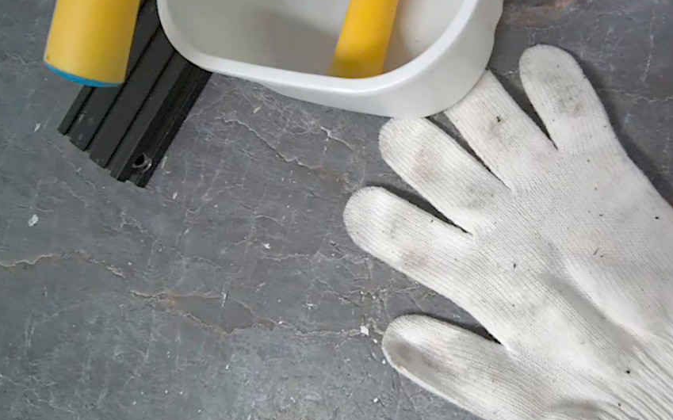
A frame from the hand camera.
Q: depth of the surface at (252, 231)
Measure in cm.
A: 31.3 cm
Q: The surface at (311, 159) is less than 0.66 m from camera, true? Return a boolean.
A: true
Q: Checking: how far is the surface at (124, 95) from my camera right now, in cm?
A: 35.4 cm
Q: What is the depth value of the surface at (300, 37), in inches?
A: 12.6 in
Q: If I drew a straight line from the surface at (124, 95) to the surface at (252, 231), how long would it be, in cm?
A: 11.5 cm
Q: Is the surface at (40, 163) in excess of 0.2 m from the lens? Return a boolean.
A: true
